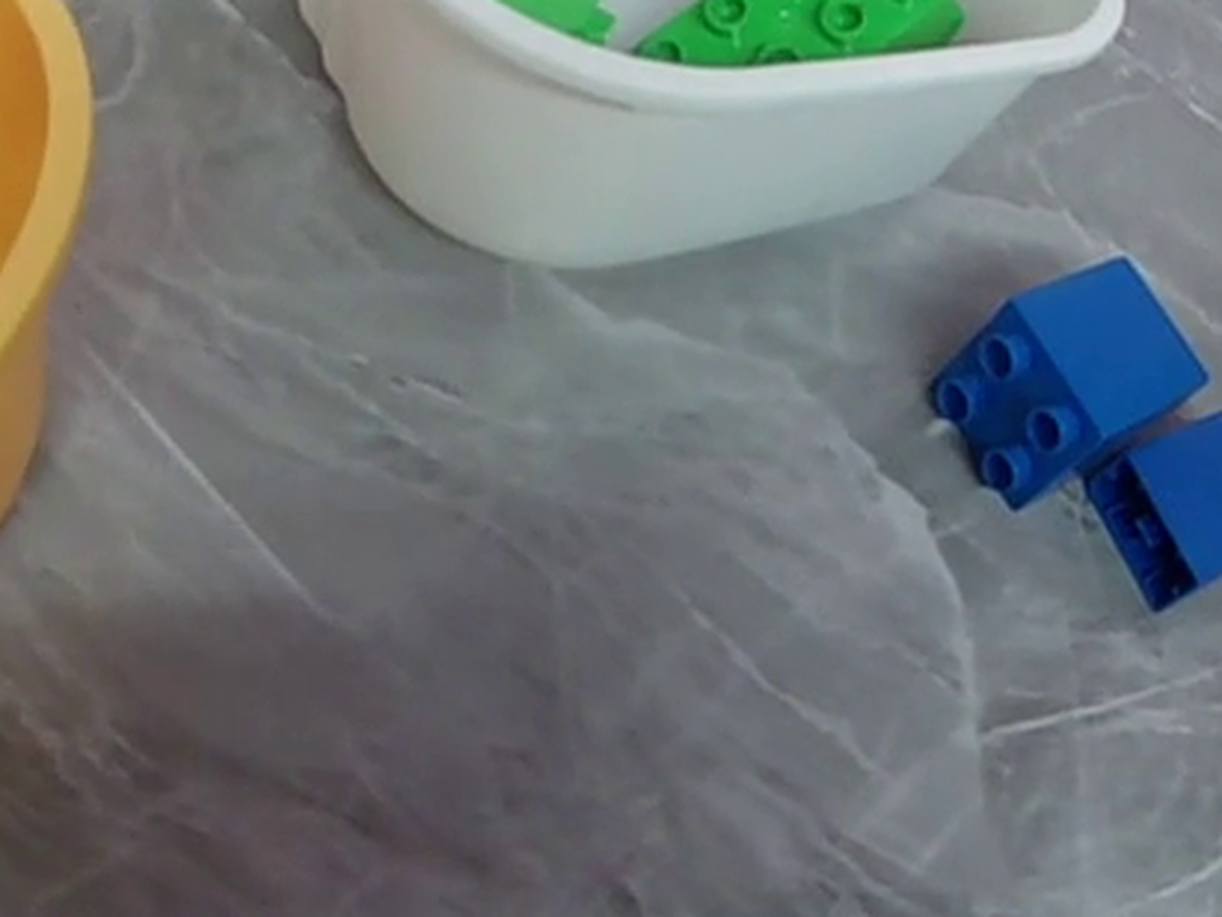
1. Grasp planning: width of the blue brick at (1078, 366)?
A) 1.8 inches B) 1.3 inches
B)
2. At what distance from the camera does the blue brick at (1078, 366) appear?
A) 15.6 inches B) 8.9 inches
B)
3. From end to end, how long is the blue brick at (1078, 366)?
A) 1.0 inches B) 0.5 inches C) 0.3 inches D) 1.9 inches
D)
4. Next, the distance between the blue lego at (1193, 508) and the blue brick at (1078, 366).
A) 0.4 inches B) 1.7 inches C) 0.8 inches
B)
